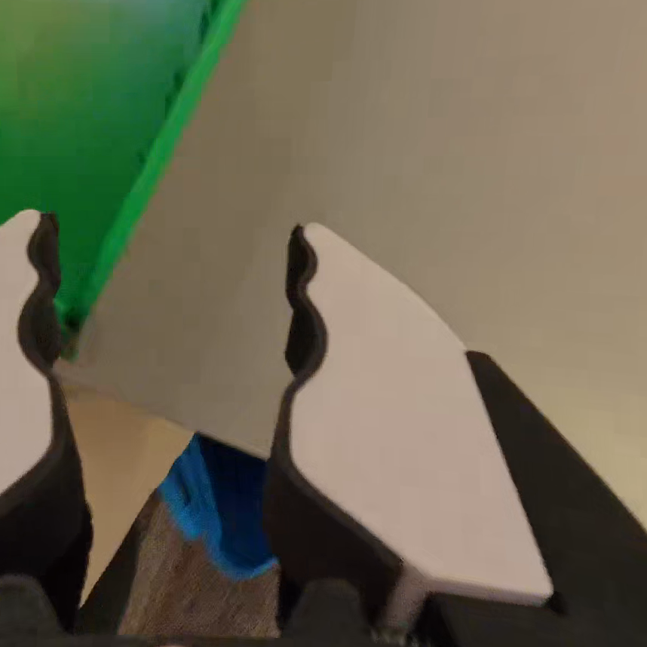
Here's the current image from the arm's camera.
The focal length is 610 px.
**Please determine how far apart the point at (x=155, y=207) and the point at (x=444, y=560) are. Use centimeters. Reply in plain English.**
It's about 18.2 centimetres.

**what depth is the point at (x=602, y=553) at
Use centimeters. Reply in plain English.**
Maybe 7.6 centimetres.

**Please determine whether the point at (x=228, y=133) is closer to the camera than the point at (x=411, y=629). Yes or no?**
no

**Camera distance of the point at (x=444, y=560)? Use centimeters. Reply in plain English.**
7.1 centimetres.

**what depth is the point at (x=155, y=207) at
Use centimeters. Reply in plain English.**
Depth: 22.1 centimetres.

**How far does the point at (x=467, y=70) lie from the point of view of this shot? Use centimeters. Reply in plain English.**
Roughly 25.1 centimetres.

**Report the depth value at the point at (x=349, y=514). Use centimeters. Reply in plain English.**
The camera is 7.2 centimetres from the point at (x=349, y=514).

